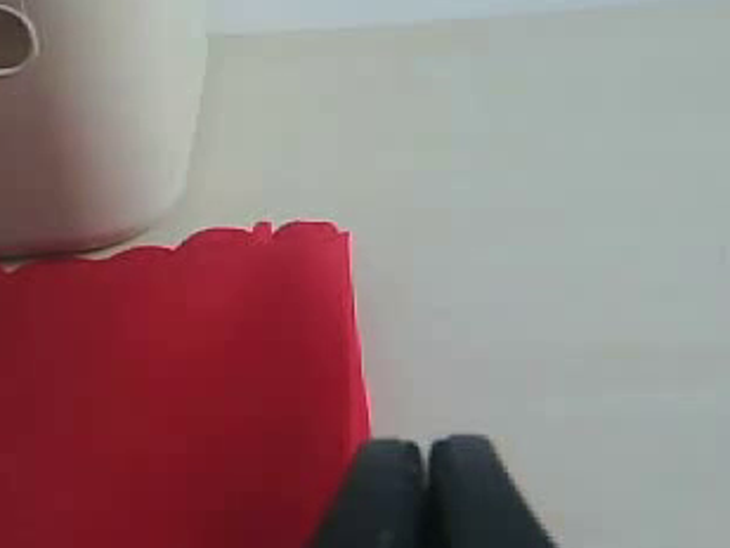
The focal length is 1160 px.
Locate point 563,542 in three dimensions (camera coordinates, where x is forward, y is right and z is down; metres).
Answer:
(0.363, 0.061, 0.082)

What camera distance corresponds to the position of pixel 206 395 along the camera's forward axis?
16.65 inches

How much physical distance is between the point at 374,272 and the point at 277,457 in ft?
0.38

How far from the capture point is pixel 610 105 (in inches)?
23.58

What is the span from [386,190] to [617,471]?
0.660 feet

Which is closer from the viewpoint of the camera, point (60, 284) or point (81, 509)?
point (81, 509)

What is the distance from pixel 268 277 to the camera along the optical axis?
1.562 feet

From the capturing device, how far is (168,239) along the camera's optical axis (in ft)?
1.70

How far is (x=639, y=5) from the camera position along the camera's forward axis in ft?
2.30

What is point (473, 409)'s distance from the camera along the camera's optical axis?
41.4cm

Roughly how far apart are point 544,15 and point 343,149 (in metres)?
0.20

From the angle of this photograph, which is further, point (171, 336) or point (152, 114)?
point (152, 114)

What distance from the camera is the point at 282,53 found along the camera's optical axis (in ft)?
2.22

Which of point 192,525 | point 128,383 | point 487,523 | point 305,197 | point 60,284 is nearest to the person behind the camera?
point 487,523

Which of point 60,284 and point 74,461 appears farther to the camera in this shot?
point 60,284

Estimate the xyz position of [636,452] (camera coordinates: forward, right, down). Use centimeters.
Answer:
(39.1, 9.1, 5.9)

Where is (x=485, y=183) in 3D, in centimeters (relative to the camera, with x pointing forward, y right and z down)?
(54.2, 5.6, -4.3)

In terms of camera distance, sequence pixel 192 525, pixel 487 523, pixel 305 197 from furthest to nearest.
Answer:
pixel 305 197
pixel 192 525
pixel 487 523

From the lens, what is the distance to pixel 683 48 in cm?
65.1

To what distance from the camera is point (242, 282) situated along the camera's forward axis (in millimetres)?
477

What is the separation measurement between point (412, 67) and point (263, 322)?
248 millimetres

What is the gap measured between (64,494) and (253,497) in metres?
0.06

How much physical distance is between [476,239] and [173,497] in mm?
182
